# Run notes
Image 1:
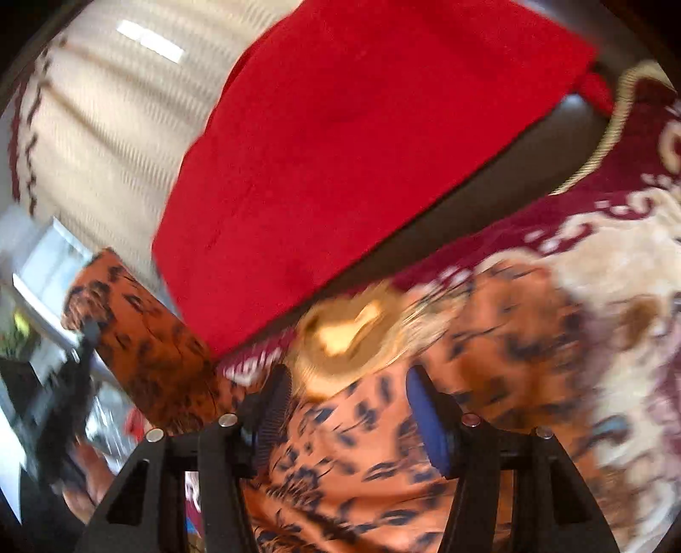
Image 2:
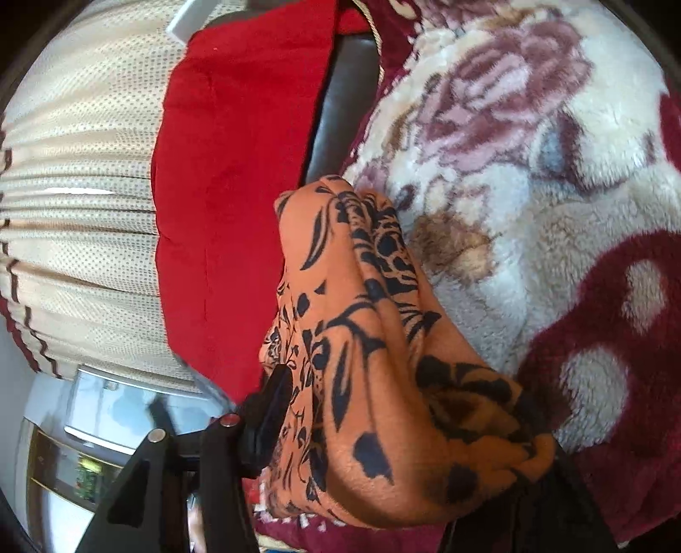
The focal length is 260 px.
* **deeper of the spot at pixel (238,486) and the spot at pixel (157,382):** The spot at pixel (157,382).
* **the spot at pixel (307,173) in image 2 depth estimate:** 407 millimetres.
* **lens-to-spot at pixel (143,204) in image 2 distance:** 667 millimetres.
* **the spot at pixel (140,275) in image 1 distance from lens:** 1068 millimetres.
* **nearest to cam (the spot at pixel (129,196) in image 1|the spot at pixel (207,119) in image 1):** The spot at pixel (207,119) in image 1.
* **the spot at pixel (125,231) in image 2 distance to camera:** 718 millimetres.
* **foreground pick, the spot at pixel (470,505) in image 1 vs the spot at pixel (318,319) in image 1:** The spot at pixel (470,505) in image 1.
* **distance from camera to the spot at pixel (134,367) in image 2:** 1148 millimetres.
